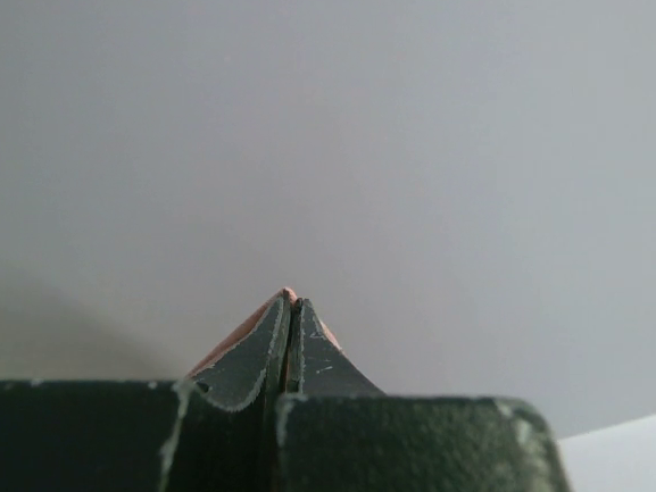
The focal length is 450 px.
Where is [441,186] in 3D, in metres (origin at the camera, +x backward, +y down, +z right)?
(-0.335, -0.044, 0.085)

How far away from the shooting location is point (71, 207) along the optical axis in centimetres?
30.5

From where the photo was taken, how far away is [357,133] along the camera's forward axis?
292 mm

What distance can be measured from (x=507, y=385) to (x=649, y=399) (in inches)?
11.63

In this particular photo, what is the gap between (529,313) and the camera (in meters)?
0.481

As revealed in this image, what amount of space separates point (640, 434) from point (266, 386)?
93.1 cm

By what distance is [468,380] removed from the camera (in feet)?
1.938

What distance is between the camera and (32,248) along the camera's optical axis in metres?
0.328

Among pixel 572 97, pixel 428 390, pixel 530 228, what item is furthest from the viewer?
pixel 428 390

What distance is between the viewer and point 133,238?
1.093ft

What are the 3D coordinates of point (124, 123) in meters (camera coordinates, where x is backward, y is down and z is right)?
(-0.265, -0.074, -0.123)

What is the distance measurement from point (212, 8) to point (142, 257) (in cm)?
20.0

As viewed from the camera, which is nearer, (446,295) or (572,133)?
(572,133)

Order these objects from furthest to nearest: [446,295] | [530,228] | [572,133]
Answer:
[446,295] > [530,228] > [572,133]

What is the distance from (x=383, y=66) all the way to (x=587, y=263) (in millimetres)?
293

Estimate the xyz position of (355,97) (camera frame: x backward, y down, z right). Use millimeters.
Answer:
(-273, -91, 16)

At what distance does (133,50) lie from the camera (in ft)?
0.773

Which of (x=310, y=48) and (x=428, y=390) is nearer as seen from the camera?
(x=310, y=48)

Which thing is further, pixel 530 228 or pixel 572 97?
pixel 530 228

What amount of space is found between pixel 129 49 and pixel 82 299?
0.234 metres

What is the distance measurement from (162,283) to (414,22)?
27.7 centimetres

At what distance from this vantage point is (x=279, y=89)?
0.263 metres

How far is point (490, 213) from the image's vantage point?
0.361 meters
